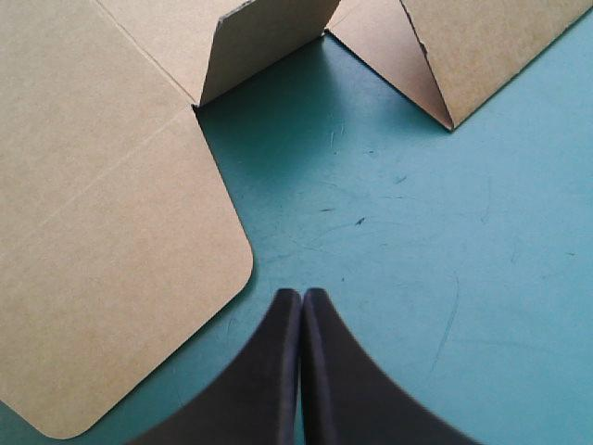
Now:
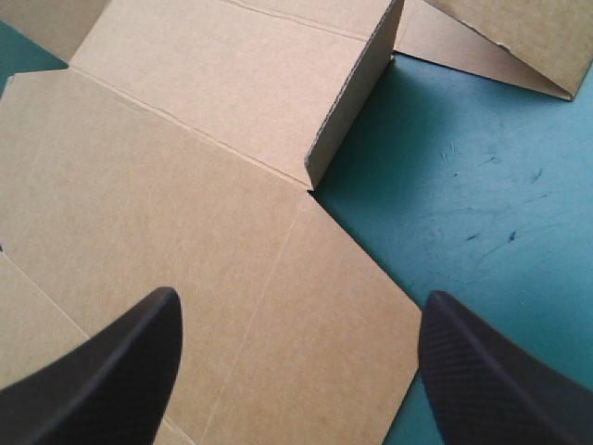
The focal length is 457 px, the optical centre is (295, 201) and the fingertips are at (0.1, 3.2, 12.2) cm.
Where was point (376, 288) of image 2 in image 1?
[218, 219]
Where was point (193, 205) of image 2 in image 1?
[54, 71]
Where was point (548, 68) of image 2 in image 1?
[447, 90]
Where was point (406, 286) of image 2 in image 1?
[248, 230]
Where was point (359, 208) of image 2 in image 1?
[235, 147]
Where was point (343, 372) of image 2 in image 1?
[141, 290]
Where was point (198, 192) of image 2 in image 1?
[68, 61]
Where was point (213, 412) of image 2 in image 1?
out of view
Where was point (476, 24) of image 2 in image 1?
[413, 13]
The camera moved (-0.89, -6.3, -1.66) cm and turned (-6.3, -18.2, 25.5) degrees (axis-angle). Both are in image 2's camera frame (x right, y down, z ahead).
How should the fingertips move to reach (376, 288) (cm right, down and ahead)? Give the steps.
Match in image 1: (218, 219)
Lens distortion: small
Corrected for the turn = (218, 219) rotated by (6.3, 18.2, -25.5) degrees = (364, 169)
Shift in y = 169 - 288 = -119 px
Pixels from centre = 169 - 201 = -32 px
Depth = (focal length · move down - pixels from centre · move ahead) / shift = (457 · (-6.3) - (-32) · (-1.66)) / (-119) = (-2879.1 - 53.12) / (-119) = -2932.22 / (-119) = 24.6 cm
Right of the camera = (x - centre x) · depth / focal length = (376 - 295) · 24.6 / 457 = 4.4 cm
Down from the camera = (y - centre y) · depth / focal length = (288 - 201) · 24.6 / 457 = 4.7 cm
Offset = (right, down, depth) - fingertips = (4.4, 4.7, 24.6) - (0.1, 3.2, 12.2) = (4.3, 1.5, 12.4) cm
If I closed now, would that point be between the fingertips? no
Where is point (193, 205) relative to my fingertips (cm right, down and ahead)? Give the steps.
Match in image 1: (54, 71)
Lens distortion: small
Corrected for the turn = (54, 71) rotated by (6.3, 18.2, -25.5) degrees = (172, 112)
Shift in y = 112 - 205 = -93 px
Pixels from centre = 112 - 201 = -89 px
Depth = (focal length · move down - pixels from centre · move ahead) / shift = (457 · (-6.3) - (-89) · (-1.66)) / (-93) = (-2879.1 - 147.74) / (-93) = -3026.84 / (-93) = 32.5 cm
Right of the camera = (x - centre x) · depth / focal length = (193 - 295) · 32.5 / 457 = -7.3 cm
Down from the camera = (y - centre y) · depth / focal length = (205 - 201) · 32.5 / 457 = 0.3 cm
Offset = (right, down, depth) - fingertips = (-7.3, 0.3, 32.5) - (0.1, 3.2, 12.2) = (-7.4, -2.9, 20.3) cm
If I closed now, would that point be between the fingertips? no
